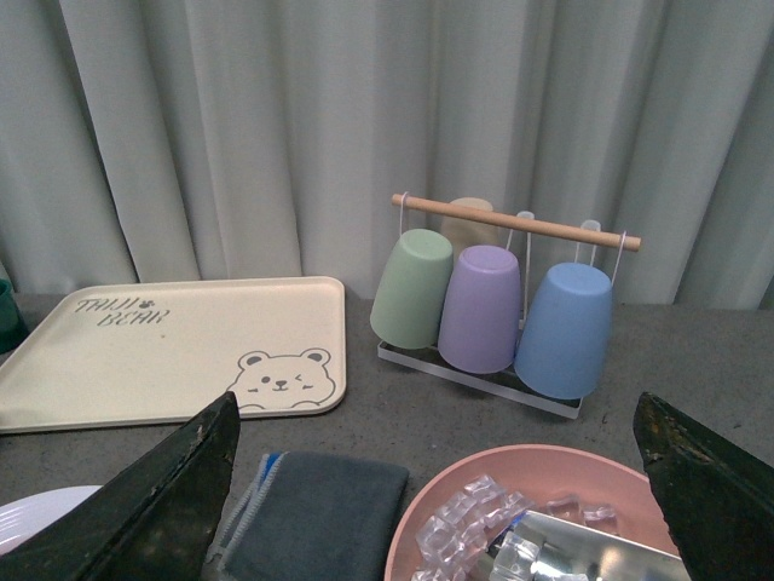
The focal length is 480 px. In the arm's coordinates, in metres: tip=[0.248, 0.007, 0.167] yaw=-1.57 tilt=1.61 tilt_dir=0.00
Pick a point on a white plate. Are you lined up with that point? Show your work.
White plate: pixel (26, 517)
Where the gripper would land, going straight down: below the image
Offset right in the image ≈ -0.285 m
Offset up in the image ≈ 0.162 m
Image right, in the arm's axes = (cos(yaw), sin(yaw)) = (cos(-1.57), sin(-1.57)) = (0.001, -1.000)
Image up, in the arm's axes = (-sin(yaw), cos(yaw)) = (1.000, 0.001)
Move = offset right × image right + offset up × image up = -0.285 × (0.001, -1.000) + 0.162 × (1.000, 0.001) = (0.162, 0.285) m
New position = tip + move = (0.248, 0.007) + (0.162, 0.285) = (0.410, 0.292) m
Distance to move = √(0.162² + 0.285²) = 0.328 m
Lined up (within 0.02 m)? 0.328 ≥ 0.02, so no
